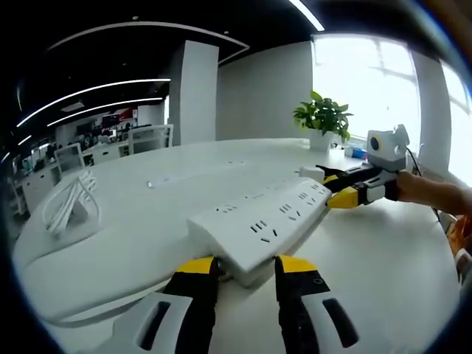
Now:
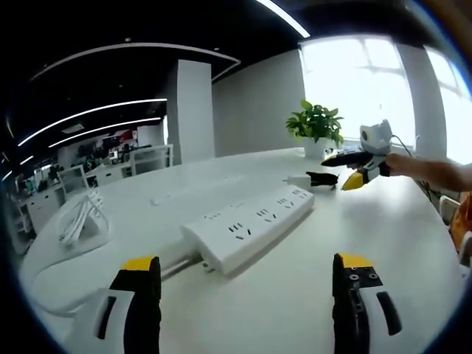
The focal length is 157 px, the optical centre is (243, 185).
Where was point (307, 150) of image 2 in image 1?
[312, 142]
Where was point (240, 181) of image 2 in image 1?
[248, 168]
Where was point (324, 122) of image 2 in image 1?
[333, 116]
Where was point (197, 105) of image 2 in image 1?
[201, 87]
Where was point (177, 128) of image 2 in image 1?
[178, 109]
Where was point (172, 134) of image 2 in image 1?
[173, 115]
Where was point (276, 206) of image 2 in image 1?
[299, 202]
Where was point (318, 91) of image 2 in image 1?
[327, 85]
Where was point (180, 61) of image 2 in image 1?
[187, 42]
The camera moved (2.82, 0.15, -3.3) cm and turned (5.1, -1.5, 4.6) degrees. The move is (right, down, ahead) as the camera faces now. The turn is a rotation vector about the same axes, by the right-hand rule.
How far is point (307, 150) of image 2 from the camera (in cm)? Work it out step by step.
Match in image 1: (312, 142)
Lens distortion: too large to triangulate
Estimated depth ≈ 87.0 cm
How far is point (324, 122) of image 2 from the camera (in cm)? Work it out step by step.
Match in image 1: (333, 116)
Lens distortion: too large to triangulate
Estimated depth ≈ 76.2 cm
